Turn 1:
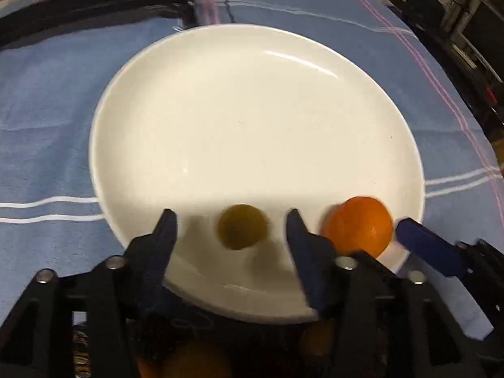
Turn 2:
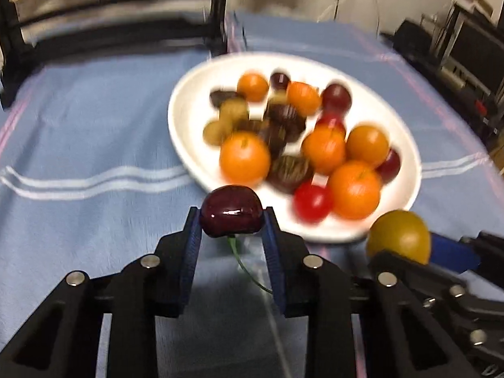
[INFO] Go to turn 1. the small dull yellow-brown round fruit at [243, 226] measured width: 0.034m
